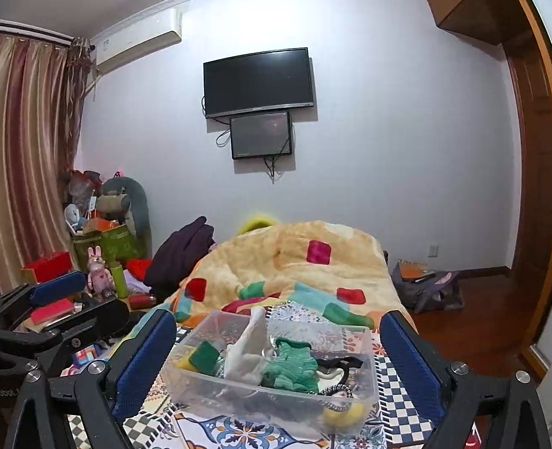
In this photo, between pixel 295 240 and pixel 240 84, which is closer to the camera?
pixel 295 240

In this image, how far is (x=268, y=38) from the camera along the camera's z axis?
1.483m

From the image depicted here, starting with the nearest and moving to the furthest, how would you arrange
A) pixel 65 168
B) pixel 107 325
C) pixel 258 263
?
pixel 107 325 → pixel 258 263 → pixel 65 168

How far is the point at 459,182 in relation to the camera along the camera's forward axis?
4.978 feet

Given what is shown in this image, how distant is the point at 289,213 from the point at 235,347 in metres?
1.501

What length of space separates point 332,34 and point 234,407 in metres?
1.998

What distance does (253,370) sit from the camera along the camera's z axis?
27.8 cm

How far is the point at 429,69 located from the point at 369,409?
6.642 ft

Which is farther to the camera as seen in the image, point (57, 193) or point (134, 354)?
point (57, 193)

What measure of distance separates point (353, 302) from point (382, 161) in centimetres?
122.0

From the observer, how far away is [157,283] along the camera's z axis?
3.189 ft

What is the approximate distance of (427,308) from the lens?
132.8 centimetres

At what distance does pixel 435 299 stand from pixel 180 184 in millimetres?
1892

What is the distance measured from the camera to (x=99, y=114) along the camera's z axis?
69.21 inches

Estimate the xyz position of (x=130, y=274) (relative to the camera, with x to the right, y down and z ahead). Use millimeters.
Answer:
(-789, 255, 1219)

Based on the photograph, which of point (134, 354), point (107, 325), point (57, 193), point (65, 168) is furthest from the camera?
point (65, 168)

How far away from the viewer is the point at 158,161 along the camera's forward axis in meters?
1.782

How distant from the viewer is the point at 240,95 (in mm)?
1541

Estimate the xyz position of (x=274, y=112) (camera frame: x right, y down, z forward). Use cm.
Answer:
(-1.1, -72.3, 155.3)

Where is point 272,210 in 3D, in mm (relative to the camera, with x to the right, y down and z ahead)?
(-26, -97, 1762)

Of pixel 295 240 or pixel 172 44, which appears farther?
pixel 172 44

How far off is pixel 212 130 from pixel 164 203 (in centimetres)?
65.9

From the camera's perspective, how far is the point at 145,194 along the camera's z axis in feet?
6.078
